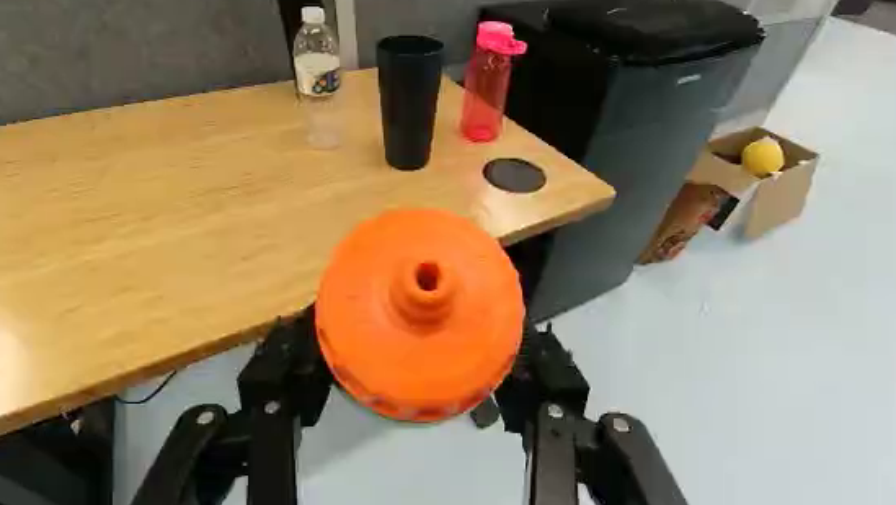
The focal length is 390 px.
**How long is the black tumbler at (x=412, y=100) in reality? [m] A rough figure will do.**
Approx. 0.18 m

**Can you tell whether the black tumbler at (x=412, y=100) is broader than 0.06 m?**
Yes

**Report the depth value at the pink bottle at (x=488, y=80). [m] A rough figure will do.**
Approx. 0.58 m

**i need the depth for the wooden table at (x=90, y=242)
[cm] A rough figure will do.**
Approx. 45 cm

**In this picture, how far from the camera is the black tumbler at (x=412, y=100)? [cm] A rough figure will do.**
Approx. 50 cm

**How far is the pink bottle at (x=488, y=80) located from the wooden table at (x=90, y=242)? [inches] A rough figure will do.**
Approx. 22 in

